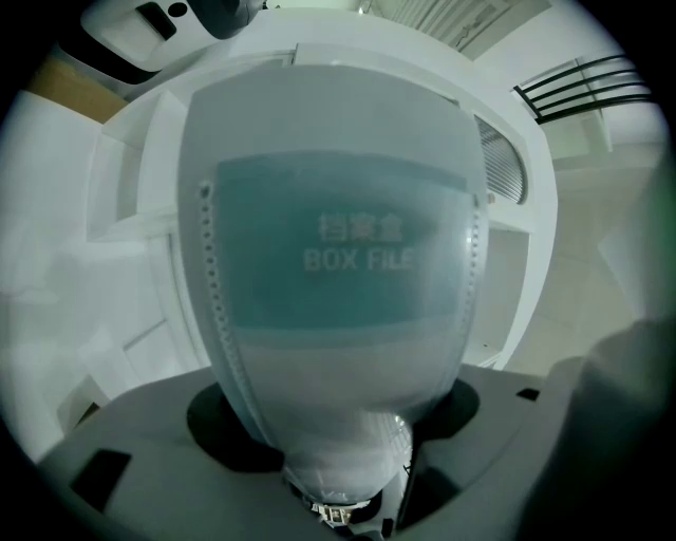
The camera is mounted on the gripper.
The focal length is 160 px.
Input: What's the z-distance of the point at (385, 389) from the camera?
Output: 5.3 centimetres
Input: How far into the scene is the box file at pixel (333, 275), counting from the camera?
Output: 4.2 centimetres
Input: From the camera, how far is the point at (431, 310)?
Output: 4.8 centimetres
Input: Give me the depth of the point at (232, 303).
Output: 4.1 centimetres
